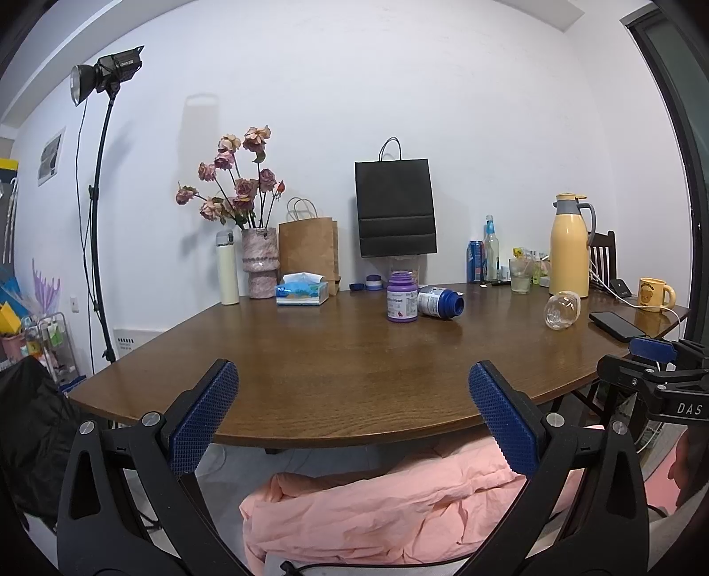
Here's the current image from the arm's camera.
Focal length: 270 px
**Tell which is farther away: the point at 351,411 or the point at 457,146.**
the point at 457,146

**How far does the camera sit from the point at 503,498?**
15.6 centimetres

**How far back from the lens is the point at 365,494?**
20.6 centimetres

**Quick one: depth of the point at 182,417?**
6.3 centimetres

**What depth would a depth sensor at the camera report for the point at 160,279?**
93.2 centimetres

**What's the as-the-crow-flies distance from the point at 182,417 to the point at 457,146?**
114.5 centimetres

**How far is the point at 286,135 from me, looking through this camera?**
90.5 centimetres

